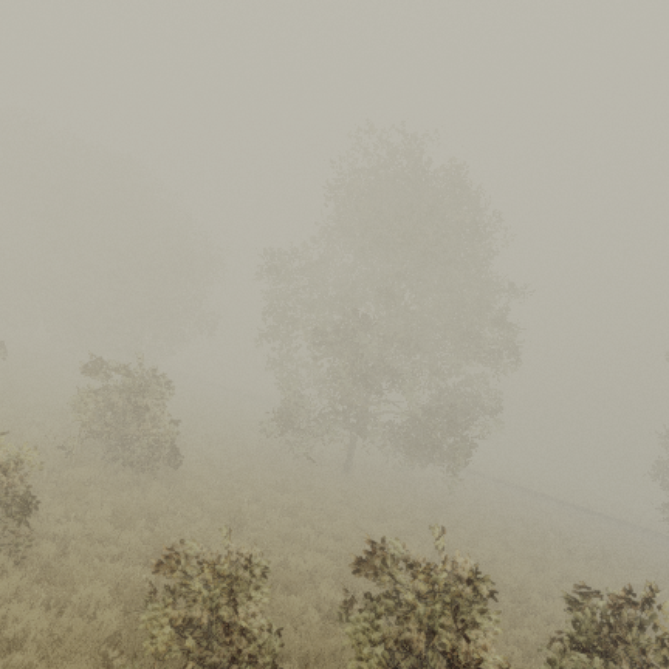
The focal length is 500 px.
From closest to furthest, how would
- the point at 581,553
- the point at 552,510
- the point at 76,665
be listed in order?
the point at 76,665 → the point at 581,553 → the point at 552,510

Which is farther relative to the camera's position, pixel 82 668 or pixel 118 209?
pixel 118 209

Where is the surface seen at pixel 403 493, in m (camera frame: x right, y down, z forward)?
(3.75, 8.19, 26.05)

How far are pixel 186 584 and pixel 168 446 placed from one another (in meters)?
9.35

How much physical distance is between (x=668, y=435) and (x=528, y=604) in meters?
19.6

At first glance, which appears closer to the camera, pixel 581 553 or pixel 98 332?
pixel 581 553

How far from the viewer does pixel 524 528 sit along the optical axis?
2406 cm

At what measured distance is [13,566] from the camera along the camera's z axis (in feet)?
31.3

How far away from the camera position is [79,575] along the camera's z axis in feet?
29.4

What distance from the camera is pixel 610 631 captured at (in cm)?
754

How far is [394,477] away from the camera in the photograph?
29.2m

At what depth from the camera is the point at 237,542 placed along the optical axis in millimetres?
12794

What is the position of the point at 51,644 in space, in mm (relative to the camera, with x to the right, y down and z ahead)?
(-3915, 4364, 7855)

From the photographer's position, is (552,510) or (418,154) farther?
(552,510)

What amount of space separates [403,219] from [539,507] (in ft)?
81.2

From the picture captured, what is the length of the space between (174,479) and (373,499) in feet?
28.8

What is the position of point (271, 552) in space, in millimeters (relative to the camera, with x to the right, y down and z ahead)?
(-1437, 5329, 12861)

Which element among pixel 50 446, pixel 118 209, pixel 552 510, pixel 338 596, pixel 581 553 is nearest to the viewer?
pixel 338 596

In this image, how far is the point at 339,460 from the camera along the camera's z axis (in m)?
28.9
